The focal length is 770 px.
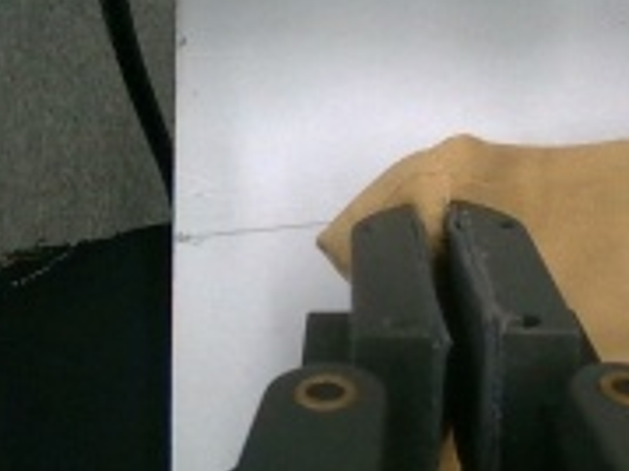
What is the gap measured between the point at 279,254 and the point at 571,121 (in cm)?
6.9

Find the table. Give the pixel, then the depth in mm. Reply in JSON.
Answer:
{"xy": [409, 15], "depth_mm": 176}

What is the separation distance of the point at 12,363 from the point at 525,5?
175 millimetres

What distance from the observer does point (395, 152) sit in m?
0.160

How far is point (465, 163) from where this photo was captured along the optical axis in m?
0.140

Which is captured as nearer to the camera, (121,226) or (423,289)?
(423,289)

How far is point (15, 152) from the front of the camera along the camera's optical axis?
3.069 feet

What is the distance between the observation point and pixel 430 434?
0.078m

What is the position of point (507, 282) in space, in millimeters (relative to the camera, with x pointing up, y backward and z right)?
(-5, -85, 22)

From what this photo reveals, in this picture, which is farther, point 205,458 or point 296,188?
point 296,188

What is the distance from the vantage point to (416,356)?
7.7cm

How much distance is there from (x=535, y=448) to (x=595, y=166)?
8.8 centimetres

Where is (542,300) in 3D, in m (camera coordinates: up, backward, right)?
(-0.007, -0.081, 0.025)

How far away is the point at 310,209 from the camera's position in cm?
15.4

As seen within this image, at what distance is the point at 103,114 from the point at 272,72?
82.9 cm

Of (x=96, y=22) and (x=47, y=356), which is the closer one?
(x=47, y=356)

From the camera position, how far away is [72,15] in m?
1.024

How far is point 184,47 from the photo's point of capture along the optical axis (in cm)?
17.5
